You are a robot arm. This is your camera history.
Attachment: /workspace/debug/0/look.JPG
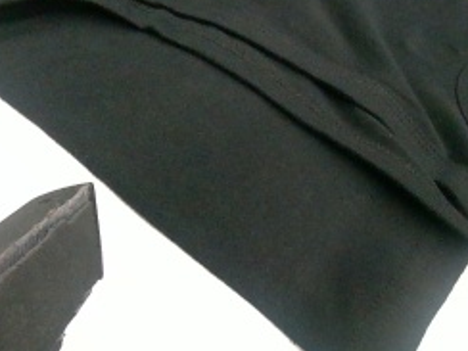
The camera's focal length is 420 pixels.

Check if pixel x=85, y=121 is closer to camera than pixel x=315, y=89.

yes

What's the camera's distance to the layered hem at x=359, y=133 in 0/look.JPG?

It's roughly 17.7 cm from the lens.

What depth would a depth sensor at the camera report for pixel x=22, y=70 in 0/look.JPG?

It's 17.6 cm away.

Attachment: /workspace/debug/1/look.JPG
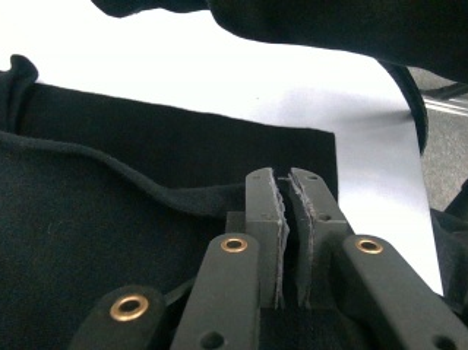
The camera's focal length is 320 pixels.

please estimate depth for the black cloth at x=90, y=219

About 17.6 cm from the camera.

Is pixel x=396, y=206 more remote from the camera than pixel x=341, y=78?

no

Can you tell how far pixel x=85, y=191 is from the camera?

Roughly 18.5 cm.

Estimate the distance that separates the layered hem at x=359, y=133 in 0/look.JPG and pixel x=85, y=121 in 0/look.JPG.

Close to 11.2 cm.

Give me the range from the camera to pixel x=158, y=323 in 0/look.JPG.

That's 12.7 cm.

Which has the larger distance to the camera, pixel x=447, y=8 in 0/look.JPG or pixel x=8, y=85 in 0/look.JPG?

Pixel x=447, y=8 in 0/look.JPG sits farther back.

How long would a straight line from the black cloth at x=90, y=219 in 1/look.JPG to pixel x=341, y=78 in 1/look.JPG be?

Straight line: 21.2 cm.

